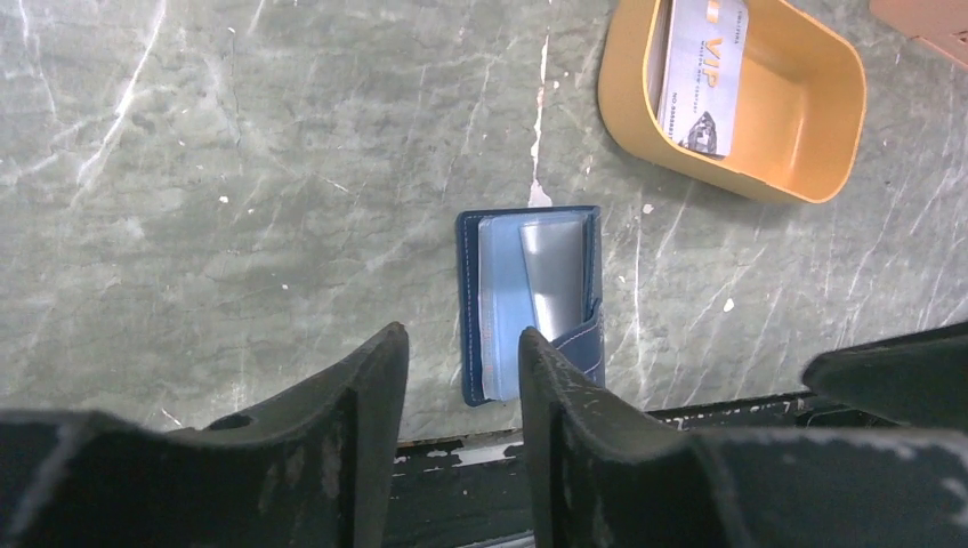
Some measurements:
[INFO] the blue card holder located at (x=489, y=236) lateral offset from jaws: Right 0.8 centimetres.
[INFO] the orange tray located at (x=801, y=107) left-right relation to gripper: Right.
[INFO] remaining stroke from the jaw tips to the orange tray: 23.3 centimetres.
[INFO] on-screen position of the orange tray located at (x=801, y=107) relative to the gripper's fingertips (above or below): Above.
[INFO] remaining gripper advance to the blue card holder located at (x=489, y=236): 8.9 centimetres.
